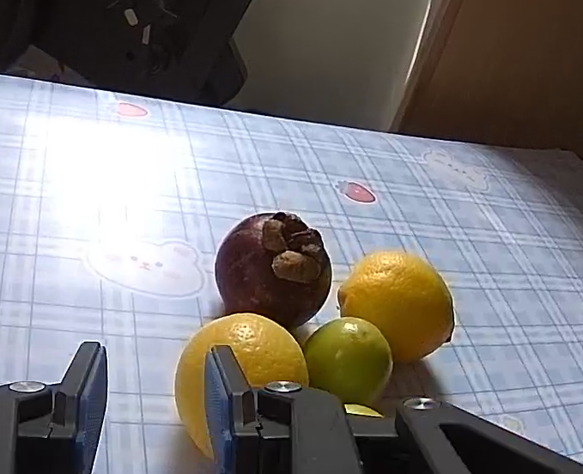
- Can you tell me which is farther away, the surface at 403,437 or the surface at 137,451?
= surface at 137,451
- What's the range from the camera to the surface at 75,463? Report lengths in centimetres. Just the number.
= 9.7
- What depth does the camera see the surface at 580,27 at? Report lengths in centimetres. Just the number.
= 63.4
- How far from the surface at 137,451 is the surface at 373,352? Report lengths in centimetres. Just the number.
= 11.4
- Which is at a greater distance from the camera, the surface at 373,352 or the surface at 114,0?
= surface at 114,0
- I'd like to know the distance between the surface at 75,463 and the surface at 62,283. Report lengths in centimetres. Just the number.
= 23.2
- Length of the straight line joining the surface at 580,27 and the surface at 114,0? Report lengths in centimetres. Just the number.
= 61.1
